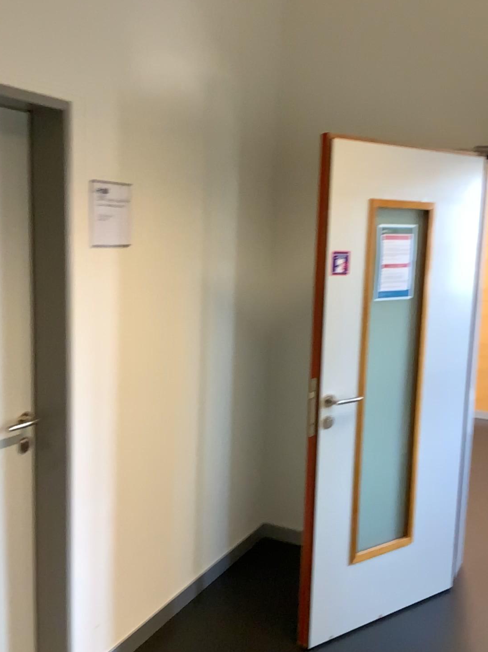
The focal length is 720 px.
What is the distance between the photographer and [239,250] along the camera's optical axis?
11.1ft

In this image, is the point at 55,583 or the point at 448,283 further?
the point at 448,283

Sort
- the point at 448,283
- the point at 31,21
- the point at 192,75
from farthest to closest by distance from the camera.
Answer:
the point at 448,283, the point at 192,75, the point at 31,21

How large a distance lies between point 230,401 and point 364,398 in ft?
2.50

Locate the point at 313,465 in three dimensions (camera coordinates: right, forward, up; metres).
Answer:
(0.27, 2.80, -0.54)

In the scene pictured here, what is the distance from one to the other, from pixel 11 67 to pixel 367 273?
1.49 meters

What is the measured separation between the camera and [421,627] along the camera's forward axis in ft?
9.96

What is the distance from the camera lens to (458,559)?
3.48 m

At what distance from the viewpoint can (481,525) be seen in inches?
162

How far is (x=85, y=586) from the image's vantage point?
2520 millimetres

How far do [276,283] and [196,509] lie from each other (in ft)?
3.94

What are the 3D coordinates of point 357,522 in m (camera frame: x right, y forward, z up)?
(0.48, 3.02, -0.83)

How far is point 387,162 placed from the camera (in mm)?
2782

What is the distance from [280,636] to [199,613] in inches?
14.7

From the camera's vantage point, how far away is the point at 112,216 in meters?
2.47

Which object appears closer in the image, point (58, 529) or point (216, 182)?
point (58, 529)

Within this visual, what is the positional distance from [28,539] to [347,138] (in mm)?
2027

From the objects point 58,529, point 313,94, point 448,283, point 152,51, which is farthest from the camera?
point 313,94

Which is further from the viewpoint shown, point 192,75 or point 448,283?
point 448,283

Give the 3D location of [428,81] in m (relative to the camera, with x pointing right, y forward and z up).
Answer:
(0.84, 3.26, 1.11)

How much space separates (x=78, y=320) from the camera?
2.37 meters

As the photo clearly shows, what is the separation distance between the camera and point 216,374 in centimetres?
329

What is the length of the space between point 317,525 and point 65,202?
5.09ft
